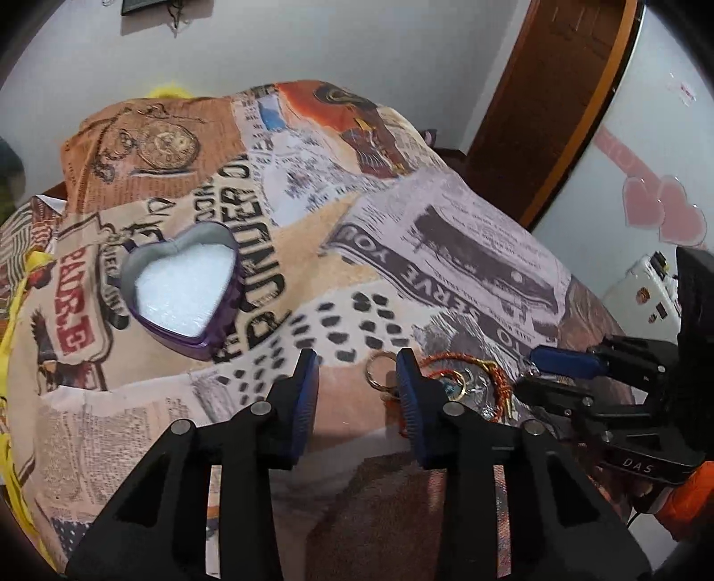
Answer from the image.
I'd like the distance from the camera to the spot at pixel (x=430, y=210). Measure in millimetres. Format: JSON
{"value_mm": 276}

Can you estimate how far the spot at pixel (x=451, y=310) is from the spot at pixel (x=430, y=210) (millimetres)? Format: JSON
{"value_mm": 136}

Measure how far the spot at pixel (x=207, y=363) and the spot at pixel (x=374, y=263) are from each other. Measure in millimetres. Format: JSON
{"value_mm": 136}

So is the spot at pixel (x=374, y=263) further from the camera than 80 millimeters, would you say? Format: JSON
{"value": true}

Where along the depth axis is the spot at pixel (x=380, y=315), counting from the camera (millimetres)? Format: JSON
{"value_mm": 166}

